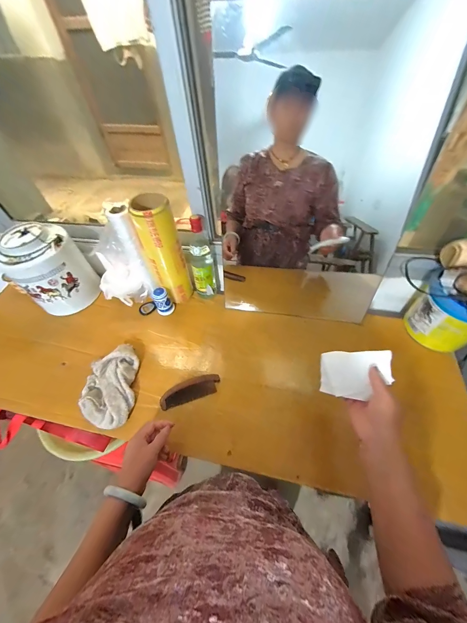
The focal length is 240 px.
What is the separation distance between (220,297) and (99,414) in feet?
1.420

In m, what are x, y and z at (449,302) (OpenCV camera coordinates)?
(0.485, -0.020, 0.548)

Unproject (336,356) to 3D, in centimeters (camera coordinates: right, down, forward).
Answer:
(20.0, 8.7, 47.5)

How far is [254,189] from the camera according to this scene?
1.053m

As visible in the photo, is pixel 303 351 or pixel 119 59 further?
pixel 119 59

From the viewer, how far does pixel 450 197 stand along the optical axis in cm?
63.2

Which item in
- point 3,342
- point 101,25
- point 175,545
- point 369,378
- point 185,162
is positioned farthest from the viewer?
point 101,25

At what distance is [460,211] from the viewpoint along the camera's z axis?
623 mm

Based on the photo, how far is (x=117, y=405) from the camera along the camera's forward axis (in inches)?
22.65

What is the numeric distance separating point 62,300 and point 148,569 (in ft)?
2.286

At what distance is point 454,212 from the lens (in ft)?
2.079

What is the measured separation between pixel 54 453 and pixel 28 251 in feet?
1.881

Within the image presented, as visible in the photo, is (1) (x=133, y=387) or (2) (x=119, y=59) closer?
(1) (x=133, y=387)

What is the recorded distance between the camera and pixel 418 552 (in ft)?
0.964

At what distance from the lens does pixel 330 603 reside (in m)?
0.219

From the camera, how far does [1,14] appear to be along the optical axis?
1475mm

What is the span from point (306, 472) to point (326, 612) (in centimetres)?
30.8

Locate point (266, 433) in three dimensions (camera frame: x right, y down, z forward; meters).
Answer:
(0.075, 0.272, 0.547)

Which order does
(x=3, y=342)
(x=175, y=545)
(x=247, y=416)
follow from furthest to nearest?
(x=3, y=342)
(x=247, y=416)
(x=175, y=545)

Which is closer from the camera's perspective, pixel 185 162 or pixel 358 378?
pixel 358 378

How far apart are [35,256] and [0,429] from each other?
1.589 ft

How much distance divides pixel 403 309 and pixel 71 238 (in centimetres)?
99.7

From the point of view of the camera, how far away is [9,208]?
78.5 centimetres
